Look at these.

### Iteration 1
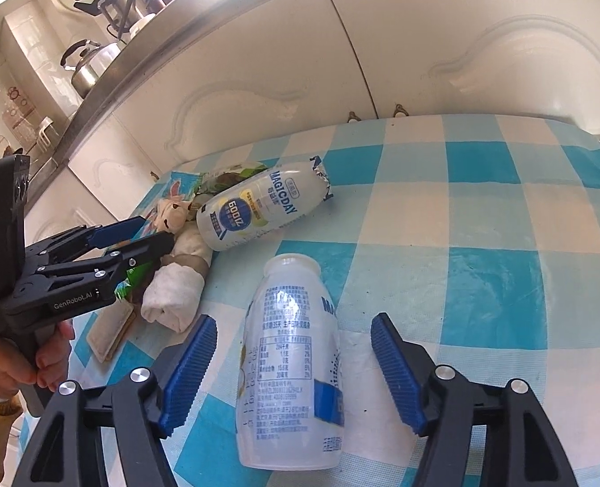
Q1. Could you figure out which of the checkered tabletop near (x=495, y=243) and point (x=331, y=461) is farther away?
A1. The checkered tabletop near (x=495, y=243), it's more distant.

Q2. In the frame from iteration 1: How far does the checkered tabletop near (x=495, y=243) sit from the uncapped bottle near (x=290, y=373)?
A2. 12.6 cm

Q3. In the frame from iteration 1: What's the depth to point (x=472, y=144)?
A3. That's 18.2 cm.


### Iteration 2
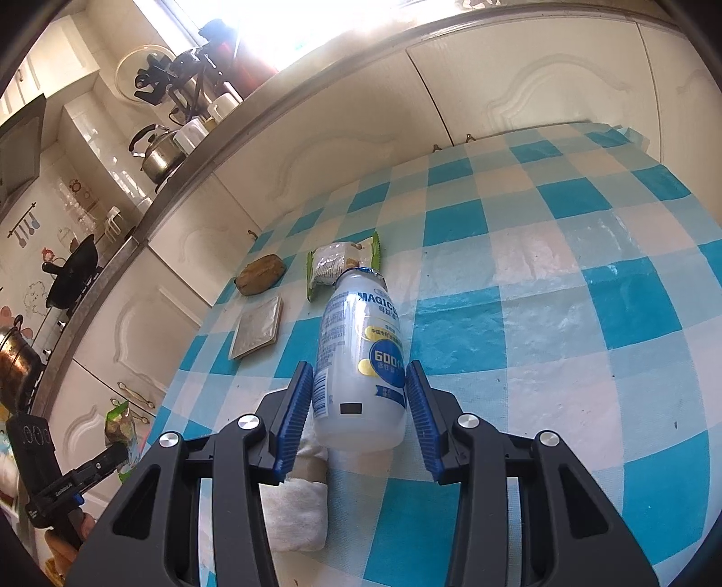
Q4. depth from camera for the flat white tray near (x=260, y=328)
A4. About 24.6 cm.

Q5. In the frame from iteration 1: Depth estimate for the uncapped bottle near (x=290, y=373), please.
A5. It's 8.8 cm away.

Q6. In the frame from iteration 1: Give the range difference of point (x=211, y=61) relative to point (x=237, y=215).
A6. Roughly 8.3 cm farther from the camera.

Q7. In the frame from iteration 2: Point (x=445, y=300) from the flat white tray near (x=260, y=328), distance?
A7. They're about 16.7 cm apart.

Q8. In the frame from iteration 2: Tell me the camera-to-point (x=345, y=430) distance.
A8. Somewhere near 9.7 cm.

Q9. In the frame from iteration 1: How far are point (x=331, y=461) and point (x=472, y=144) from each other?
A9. Estimated: 23.0 cm.

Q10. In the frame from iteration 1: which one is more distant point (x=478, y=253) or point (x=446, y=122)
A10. Looks like point (x=446, y=122).

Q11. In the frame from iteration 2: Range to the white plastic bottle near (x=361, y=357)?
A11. 11.2 cm.

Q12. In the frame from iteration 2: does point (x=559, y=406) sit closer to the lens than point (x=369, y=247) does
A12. yep

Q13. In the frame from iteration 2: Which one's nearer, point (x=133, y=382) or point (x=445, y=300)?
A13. It looks like point (x=445, y=300) is nearer.

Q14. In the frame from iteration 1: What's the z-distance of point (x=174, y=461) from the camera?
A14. Looks like 10.9 cm.

